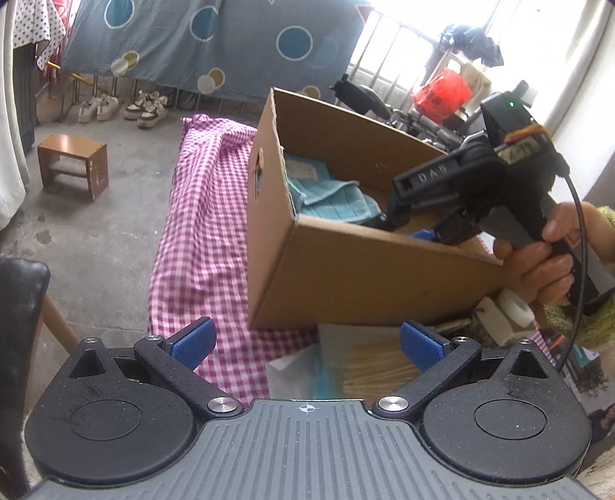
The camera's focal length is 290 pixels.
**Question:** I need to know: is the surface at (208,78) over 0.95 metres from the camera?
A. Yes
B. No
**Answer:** A

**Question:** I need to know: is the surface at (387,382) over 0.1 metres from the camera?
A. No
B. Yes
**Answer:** B

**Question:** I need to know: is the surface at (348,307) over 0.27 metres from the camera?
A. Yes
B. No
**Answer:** B

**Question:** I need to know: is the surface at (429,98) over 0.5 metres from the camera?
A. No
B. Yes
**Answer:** B

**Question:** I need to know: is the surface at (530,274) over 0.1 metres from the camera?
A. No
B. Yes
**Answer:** B

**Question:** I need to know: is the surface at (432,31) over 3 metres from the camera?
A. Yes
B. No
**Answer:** B

